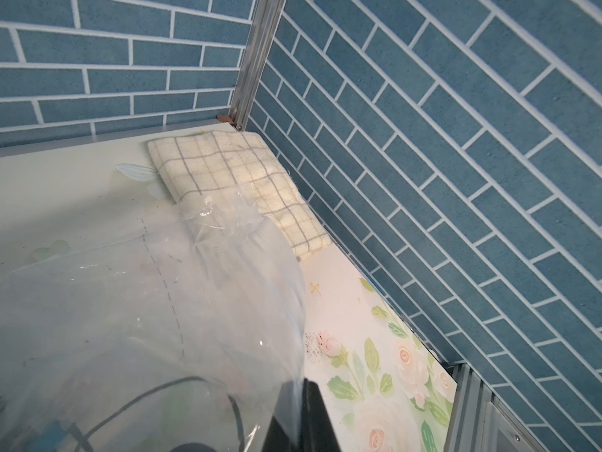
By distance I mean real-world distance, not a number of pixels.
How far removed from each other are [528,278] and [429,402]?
251 millimetres

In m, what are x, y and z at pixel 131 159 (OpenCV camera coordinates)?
(-0.272, -0.098, 0.409)

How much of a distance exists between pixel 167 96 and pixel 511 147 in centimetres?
55.3

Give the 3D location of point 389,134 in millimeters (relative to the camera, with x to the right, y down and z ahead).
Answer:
(150, -143, 440)

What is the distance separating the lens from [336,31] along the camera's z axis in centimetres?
43.3

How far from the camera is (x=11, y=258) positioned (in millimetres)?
272

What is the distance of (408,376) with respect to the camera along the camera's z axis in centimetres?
43.4

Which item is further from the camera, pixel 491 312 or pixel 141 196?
pixel 491 312

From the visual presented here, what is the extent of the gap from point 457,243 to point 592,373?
26.7 centimetres

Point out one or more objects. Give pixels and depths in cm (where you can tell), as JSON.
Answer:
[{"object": "film", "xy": [180, 313]}, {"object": "checked cloth", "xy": [243, 184], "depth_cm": 42.8}]

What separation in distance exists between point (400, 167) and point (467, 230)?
14.7cm

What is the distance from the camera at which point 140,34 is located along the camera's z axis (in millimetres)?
371

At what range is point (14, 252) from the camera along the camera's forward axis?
27.7cm

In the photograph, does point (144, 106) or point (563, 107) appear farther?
point (144, 106)

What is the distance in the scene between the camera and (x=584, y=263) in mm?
347

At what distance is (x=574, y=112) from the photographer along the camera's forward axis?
30.7cm

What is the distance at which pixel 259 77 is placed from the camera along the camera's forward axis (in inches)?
21.74
